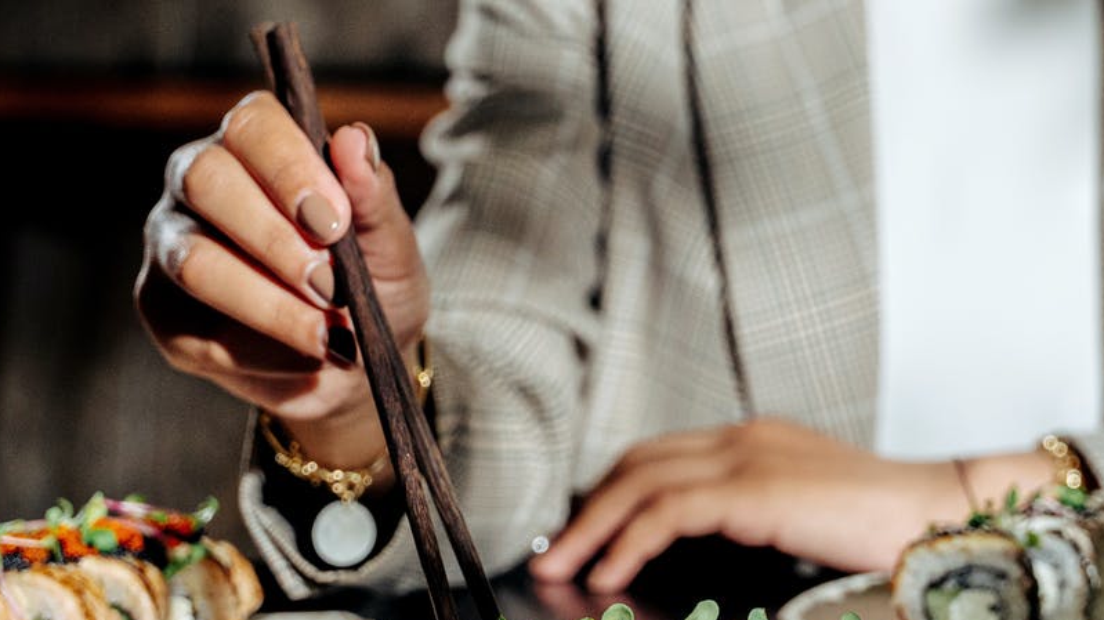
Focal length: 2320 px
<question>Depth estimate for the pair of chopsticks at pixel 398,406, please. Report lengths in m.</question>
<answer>Roughly 0.609 meters.</answer>
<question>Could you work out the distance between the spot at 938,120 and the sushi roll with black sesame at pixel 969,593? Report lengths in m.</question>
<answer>Roughly 0.424 meters.</answer>
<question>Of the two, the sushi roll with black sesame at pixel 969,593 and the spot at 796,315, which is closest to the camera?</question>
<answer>The sushi roll with black sesame at pixel 969,593.</answer>
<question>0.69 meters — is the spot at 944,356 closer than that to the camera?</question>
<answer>No.</answer>
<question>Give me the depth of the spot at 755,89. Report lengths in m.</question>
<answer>Roughly 1.154 meters.</answer>
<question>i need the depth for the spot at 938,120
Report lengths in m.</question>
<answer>Roughly 1.135 meters.</answer>
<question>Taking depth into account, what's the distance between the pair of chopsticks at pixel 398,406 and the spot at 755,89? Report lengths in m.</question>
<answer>Roughly 0.590 meters.</answer>
